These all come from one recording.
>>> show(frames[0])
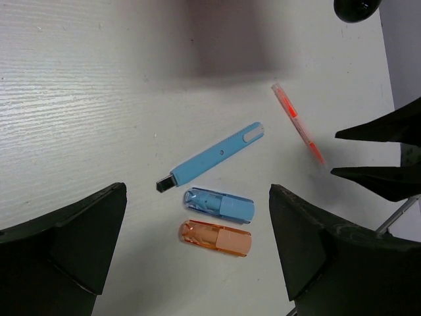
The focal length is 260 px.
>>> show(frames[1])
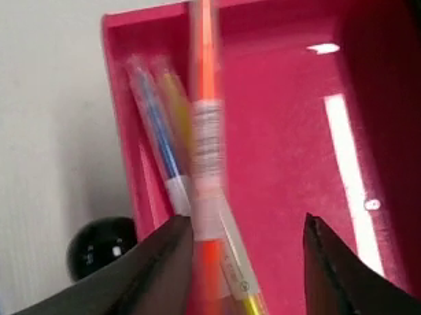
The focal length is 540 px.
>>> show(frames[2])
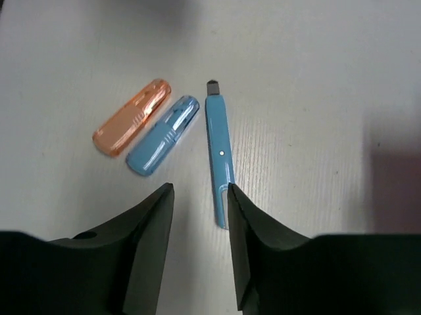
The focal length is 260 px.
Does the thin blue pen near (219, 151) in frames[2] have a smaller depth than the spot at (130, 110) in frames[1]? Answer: no
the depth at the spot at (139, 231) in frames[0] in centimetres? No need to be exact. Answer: 22 centimeters
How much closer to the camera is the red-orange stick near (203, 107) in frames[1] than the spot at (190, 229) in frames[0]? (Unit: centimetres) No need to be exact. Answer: 6 centimeters
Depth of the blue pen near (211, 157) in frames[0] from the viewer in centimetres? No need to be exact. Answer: 26 centimeters
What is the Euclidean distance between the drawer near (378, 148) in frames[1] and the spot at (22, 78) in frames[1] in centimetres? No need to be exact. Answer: 23 centimeters
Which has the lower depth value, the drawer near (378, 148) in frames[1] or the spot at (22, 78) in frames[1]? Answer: the drawer near (378, 148) in frames[1]
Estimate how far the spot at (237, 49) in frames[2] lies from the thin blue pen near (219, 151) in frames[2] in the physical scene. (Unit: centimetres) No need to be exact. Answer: 11 centimeters
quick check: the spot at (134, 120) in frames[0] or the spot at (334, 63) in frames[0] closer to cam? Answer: the spot at (134, 120) in frames[0]
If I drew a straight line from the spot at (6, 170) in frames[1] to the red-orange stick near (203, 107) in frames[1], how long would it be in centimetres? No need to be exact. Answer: 19 centimeters
